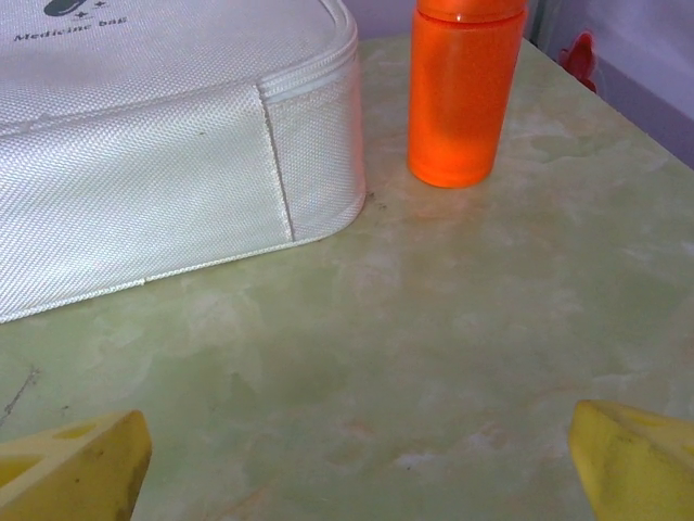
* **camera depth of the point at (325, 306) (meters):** 0.197
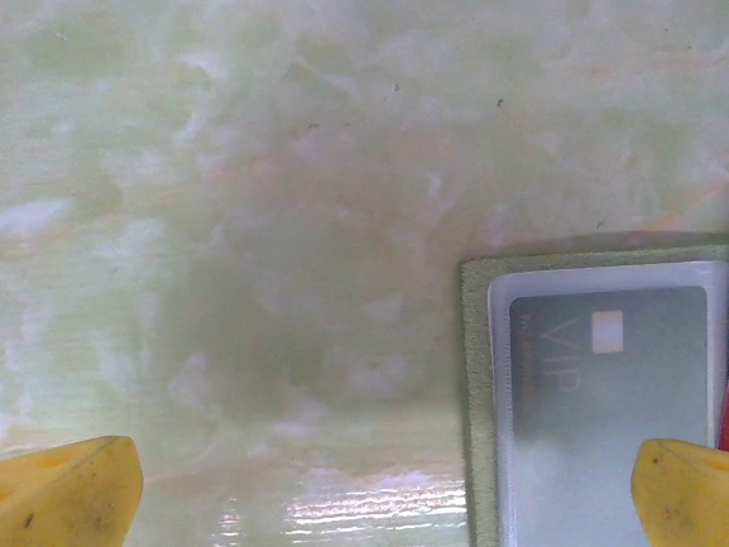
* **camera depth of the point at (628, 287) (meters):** 0.135
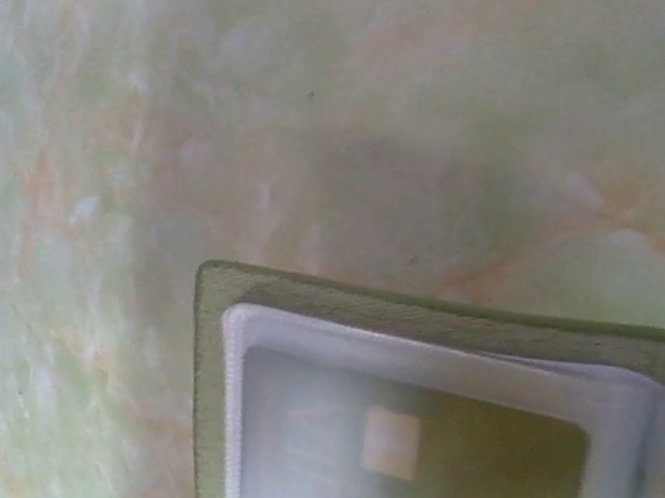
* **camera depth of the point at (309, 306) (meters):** 0.143
